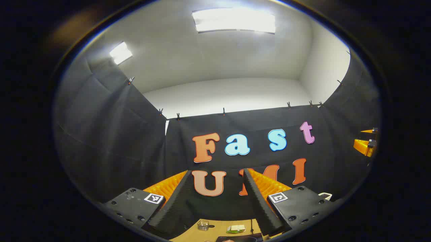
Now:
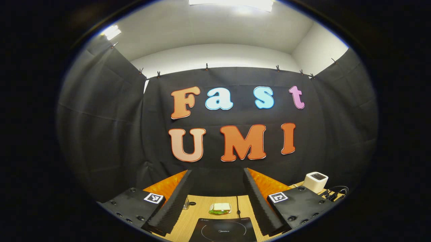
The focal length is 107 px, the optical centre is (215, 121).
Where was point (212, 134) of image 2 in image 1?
[231, 175]
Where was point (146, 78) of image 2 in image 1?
[166, 119]
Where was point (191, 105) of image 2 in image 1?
[212, 151]
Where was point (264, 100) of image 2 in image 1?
[278, 143]
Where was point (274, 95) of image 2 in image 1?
[287, 136]
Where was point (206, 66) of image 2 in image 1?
[223, 111]
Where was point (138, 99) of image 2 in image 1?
[160, 141]
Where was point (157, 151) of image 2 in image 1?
hidden
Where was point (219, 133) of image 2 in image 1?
[237, 174]
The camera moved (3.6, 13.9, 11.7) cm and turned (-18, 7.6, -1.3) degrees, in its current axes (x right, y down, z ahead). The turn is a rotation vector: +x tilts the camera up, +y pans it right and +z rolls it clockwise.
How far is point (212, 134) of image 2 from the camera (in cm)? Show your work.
In image 1: (231, 175)
Lens distortion: too large to triangulate
Depth ≈ 75.5 cm
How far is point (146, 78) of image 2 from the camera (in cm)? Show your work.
In image 1: (166, 119)
Lens distortion: too large to triangulate
Depth ≈ 90.7 cm
